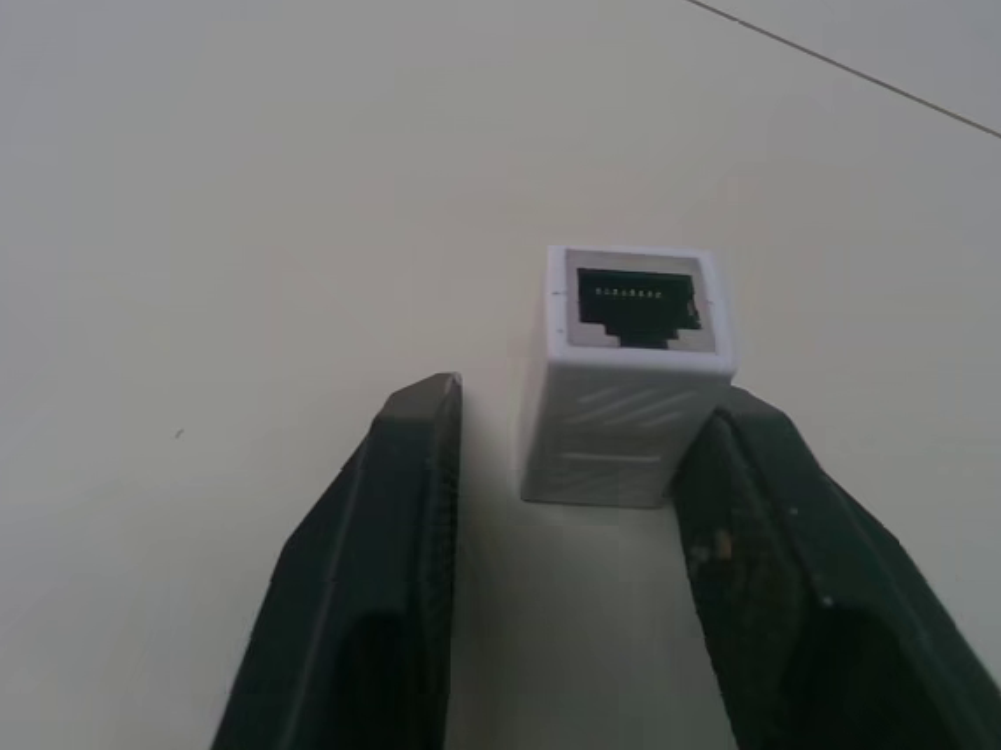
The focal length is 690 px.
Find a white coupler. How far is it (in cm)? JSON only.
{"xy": [635, 370], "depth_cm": 7.2}
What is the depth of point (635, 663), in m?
0.083
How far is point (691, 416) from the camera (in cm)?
8.2
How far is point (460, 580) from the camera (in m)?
0.088
